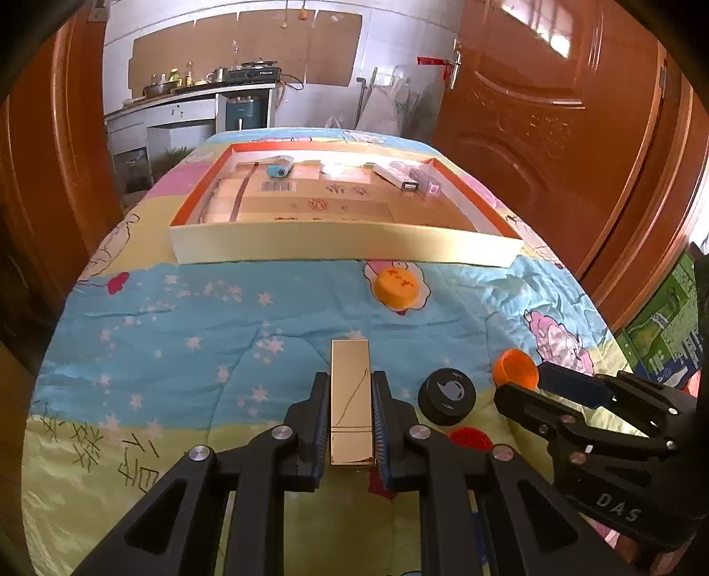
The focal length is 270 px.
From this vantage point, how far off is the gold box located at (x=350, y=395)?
11 cm.
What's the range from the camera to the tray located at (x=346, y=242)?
19 cm.
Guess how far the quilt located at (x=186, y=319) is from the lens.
14 cm.
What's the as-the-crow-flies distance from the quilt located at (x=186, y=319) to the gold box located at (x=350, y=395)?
11 cm.
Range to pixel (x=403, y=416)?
9 cm.
